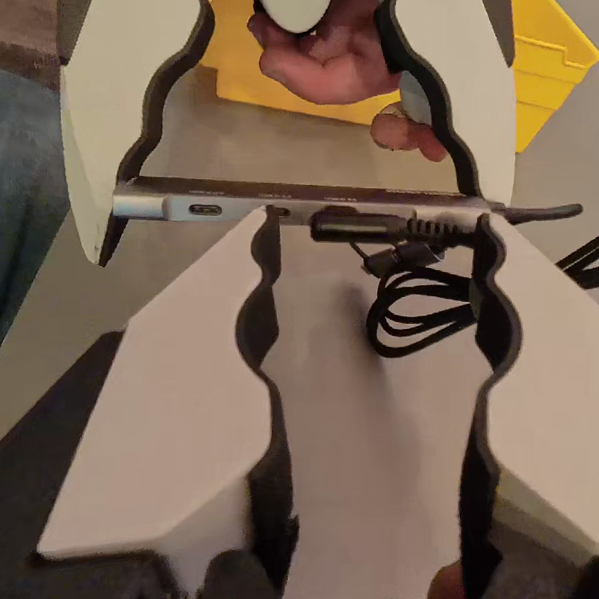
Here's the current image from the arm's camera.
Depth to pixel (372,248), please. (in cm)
Roughly 34.4 centimetres.
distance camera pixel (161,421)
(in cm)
I'd say 8.1 centimetres.
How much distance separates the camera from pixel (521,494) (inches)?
2.6 inches, roughly.
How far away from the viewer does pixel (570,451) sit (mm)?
Its depth is about 69 millimetres.
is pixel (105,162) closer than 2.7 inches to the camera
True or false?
False
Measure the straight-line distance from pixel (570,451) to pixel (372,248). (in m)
It's about 0.280 metres.
